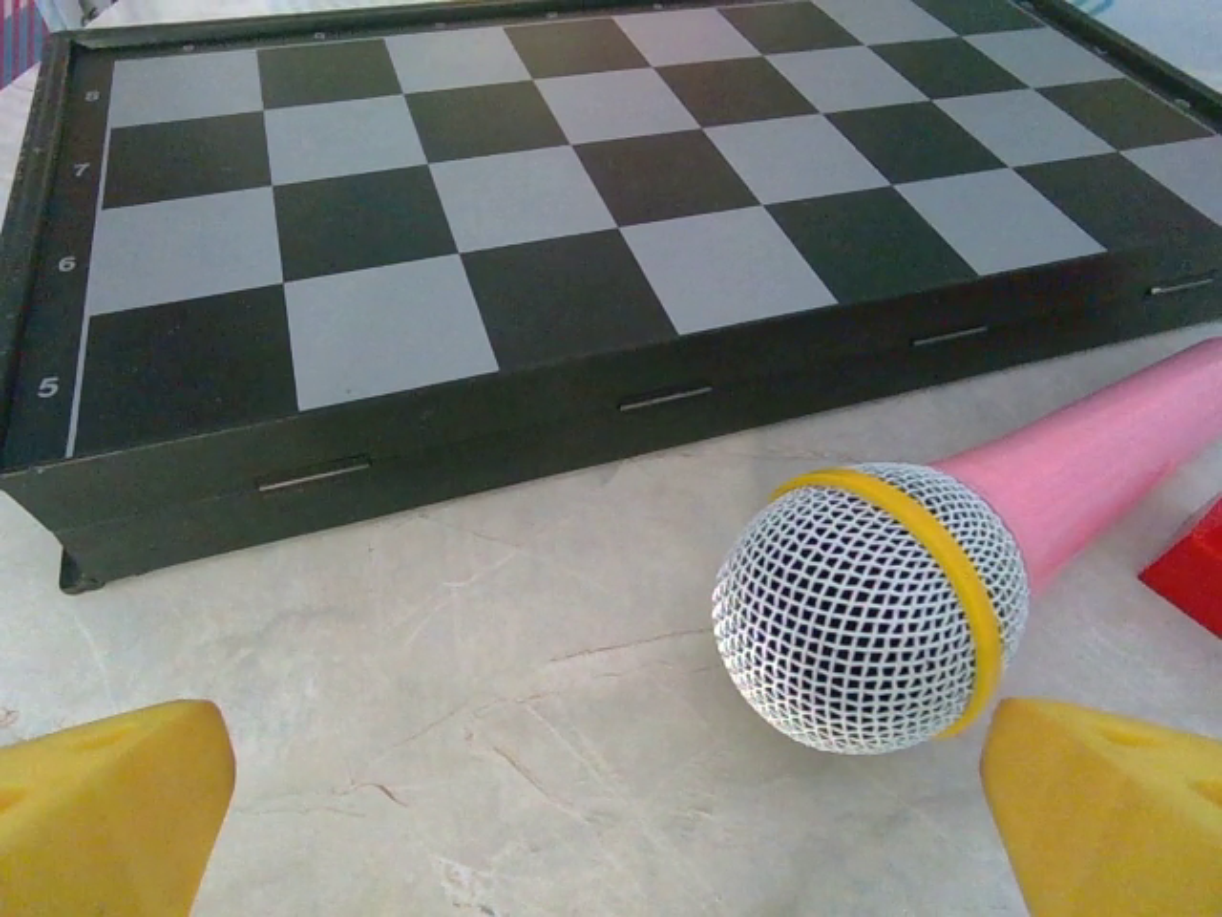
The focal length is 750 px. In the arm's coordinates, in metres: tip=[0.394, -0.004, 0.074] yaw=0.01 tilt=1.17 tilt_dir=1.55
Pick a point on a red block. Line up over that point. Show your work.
Red block: at (1194, 566)
Spot straight below the gripper: (584, 859)
Offset right in the picture ≈ 0.135 m
Offset up in the picture ≈ 0.056 m
Picture right, in the arm's axes = (cos(yaw), sin(yaw)) = (cos(0.01), sin(0.01)) = (1.000, 0.010)
Picture up, in the arm's axes = (-sin(yaw), cos(yaw)) = (-0.010, 1.000)
Move = offset right · picture right + offset up · picture up = 0.135 · (1.000, 0.010) + 0.056 · (-0.010, 1.000) = (0.134, 0.057) m
New position = tip + move = (0.394, -0.004) + (0.134, 0.057) = (0.528, 0.053) m
Length of the move = √(0.134² + 0.057²) = 0.146 m
Lined up before moving (within 0.02 m)? 0.146 ≥ 0.02, so no
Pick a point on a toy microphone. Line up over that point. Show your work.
Toy microphone: at (896, 591)
Spot straight below the gripper: (584, 859)
Offset right in the picture ≈ 0.046 m
Offset up in the picture ≈ 0.027 m
Picture right, in the arm's axes = (cos(yaw), sin(yaw)) = (cos(0.01), sin(0.01)) = (1.000, 0.010)
Picture up, in the arm's axes = (-sin(yaw), cos(yaw)) = (-0.010, 1.000)
Move = offset right · picture right + offset up · picture up = 0.046 · (1.000, 0.010) + 0.027 · (-0.010, 1.000) = (0.046, 0.027) m
New position = tip + move = (0.394, -0.004) + (0.046, 0.027) = (0.440, 0.023) m
Length of the move = √(0.046² + 0.027²) = 0.053 m
Lined up before moving (within 0.02 m)? 0.053 ≥ 0.02, so no
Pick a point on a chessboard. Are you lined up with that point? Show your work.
Chessboard: at (480, 213)
Spot straight below the gripper: (584, 859)
Offset right in the picture ≈ -0.030 m
Offset up in the picture ≈ 0.134 m
Picture right, in the arm's axes = (cos(yaw), sin(yaw)) = (cos(0.01), sin(0.01)) = (1.000, 0.010)
Picture up, in the arm's axes = (-sin(yaw), cos(yaw)) = (-0.010, 1.000)
Move = offset right · picture right + offset up · picture up = -0.030 · (1.000, 0.010) + 0.134 · (-0.010, 1.000) = (-0.031, 0.134) m
New position = tip + move = (0.394, -0.004) + (-0.031, 0.134) = (0.363, 0.130) m
Length of the move = √((-0.031)² + 0.134²) = 0.138 m
Lined up (within 0.02 m)? 0.138 ≥ 0.02, so no
